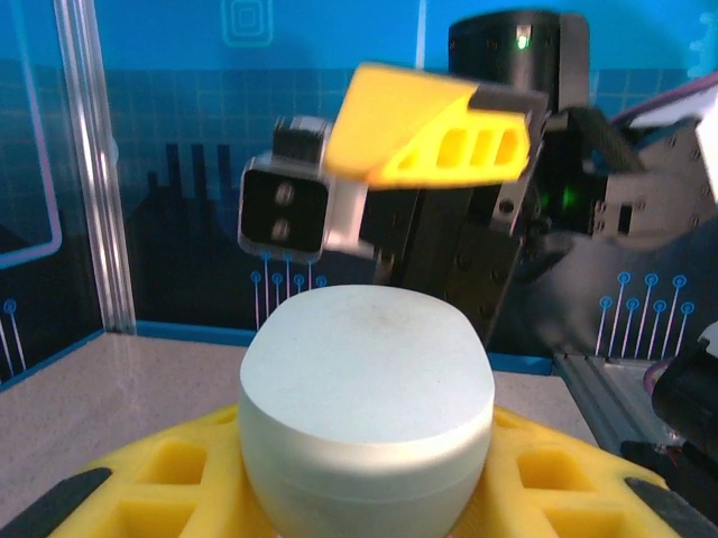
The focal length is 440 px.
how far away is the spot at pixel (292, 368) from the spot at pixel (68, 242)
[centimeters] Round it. 75 centimeters.
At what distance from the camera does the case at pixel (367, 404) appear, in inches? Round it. 2 inches.
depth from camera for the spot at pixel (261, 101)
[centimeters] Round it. 64 centimeters.
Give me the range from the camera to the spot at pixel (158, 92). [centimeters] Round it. 66 centimeters.
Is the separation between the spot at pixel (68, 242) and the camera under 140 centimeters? Yep.
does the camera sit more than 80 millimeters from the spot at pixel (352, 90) Yep.
